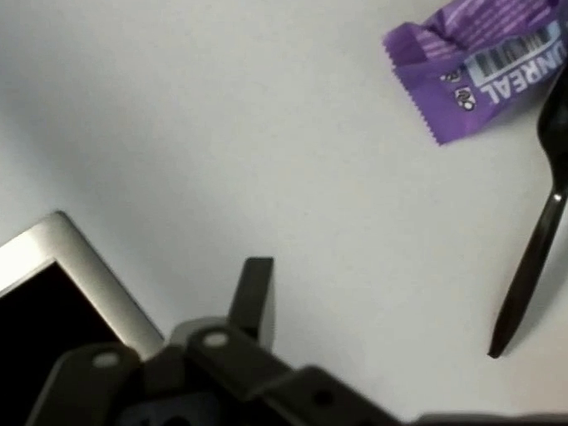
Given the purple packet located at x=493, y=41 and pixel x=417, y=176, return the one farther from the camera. pixel x=417, y=176
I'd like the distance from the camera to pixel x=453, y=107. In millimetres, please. 219
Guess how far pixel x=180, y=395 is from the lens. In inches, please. 4.4
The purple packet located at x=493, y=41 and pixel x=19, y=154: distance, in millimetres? 195
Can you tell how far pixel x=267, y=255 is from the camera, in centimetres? 26.4
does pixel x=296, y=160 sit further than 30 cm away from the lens Nope.
